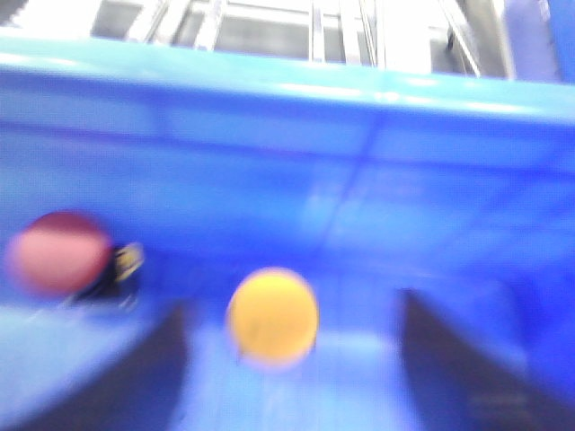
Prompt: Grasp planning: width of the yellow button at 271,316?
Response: 3.9 cm

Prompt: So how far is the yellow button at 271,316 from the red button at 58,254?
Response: 9.4 cm

